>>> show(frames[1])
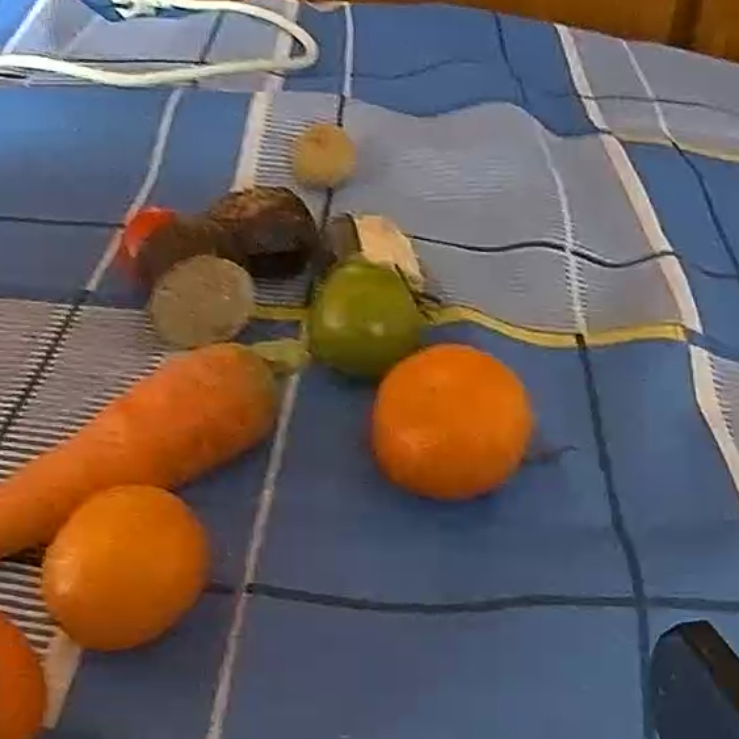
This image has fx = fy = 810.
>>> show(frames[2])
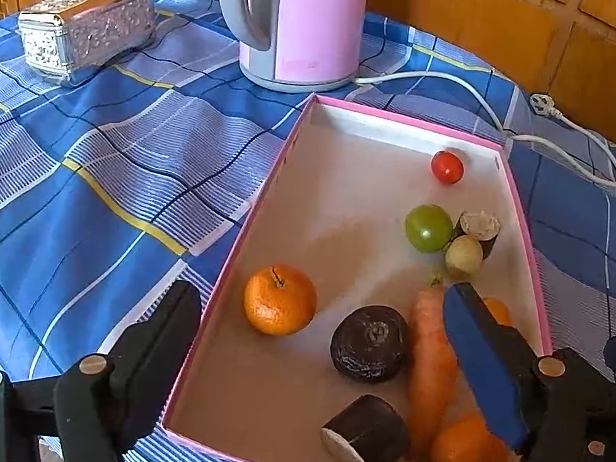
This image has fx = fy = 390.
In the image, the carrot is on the right.
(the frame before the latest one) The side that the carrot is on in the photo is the left.
